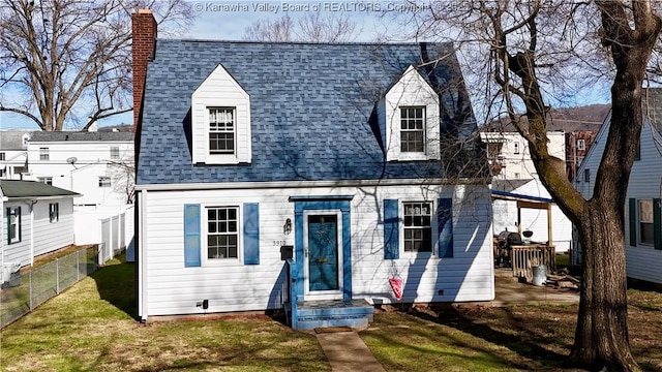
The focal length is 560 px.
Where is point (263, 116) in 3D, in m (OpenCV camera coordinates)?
(-1.87, -1.92, 15.45)

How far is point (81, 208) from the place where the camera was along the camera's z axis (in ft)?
117

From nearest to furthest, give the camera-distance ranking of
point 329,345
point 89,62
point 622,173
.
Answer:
point 622,173
point 329,345
point 89,62

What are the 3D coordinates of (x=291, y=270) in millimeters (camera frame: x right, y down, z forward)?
(-943, 1997, 13281)

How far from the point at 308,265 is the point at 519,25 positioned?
7755 millimetres

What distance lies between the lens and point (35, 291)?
51.5ft

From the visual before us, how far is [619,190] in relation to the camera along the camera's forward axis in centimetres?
970

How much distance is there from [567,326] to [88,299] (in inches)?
531

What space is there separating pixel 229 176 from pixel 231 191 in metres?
0.40

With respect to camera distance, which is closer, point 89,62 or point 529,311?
point 529,311

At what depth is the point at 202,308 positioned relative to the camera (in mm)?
13992

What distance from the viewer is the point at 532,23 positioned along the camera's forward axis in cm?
1075

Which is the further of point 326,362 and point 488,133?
point 488,133

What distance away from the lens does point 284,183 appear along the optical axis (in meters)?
14.3

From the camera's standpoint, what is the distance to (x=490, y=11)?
34.2ft

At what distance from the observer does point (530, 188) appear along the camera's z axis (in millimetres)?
30172

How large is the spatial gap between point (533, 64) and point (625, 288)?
454 cm

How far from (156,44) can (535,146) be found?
11.1 m

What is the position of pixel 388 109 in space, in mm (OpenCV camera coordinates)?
(1541, -2069, 15055)

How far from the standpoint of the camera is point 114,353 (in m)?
11.3

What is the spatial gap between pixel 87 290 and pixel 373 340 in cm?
1112

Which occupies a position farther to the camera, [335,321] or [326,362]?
[335,321]

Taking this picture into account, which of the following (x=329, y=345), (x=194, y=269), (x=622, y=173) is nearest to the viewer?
(x=622, y=173)
